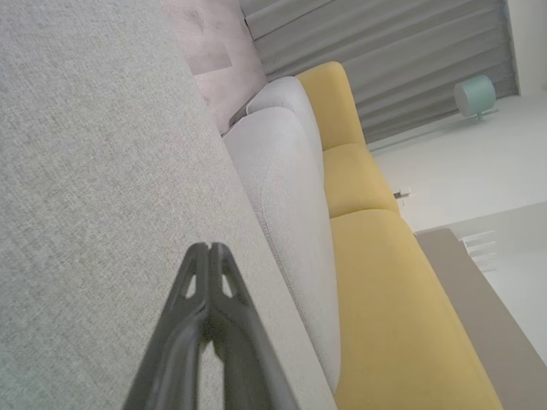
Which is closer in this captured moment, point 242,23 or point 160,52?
point 160,52

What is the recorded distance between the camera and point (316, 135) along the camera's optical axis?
2.266 m

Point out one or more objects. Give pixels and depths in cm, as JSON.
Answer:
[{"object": "yellow seats", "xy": [389, 288], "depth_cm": 119.6}]

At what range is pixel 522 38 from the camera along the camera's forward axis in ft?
10.911

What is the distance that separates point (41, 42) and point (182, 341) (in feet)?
0.534

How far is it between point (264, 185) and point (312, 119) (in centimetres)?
170.9

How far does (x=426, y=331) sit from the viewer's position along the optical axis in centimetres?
99.6

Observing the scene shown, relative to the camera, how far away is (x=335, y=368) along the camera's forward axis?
810 mm

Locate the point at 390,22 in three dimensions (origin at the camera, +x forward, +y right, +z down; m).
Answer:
(3.355, 1.015, -1.618)

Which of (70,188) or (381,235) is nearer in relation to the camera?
(70,188)

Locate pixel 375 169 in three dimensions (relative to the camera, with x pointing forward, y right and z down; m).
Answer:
(2.264, 0.604, -0.212)

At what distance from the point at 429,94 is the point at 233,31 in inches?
79.23

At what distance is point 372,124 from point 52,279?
385.3 centimetres

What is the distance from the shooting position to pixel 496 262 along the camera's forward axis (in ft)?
6.443

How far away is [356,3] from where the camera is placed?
329.6 cm

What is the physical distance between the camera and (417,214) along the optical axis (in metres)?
2.199

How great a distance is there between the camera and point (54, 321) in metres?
0.114

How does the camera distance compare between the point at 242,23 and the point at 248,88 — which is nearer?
the point at 248,88
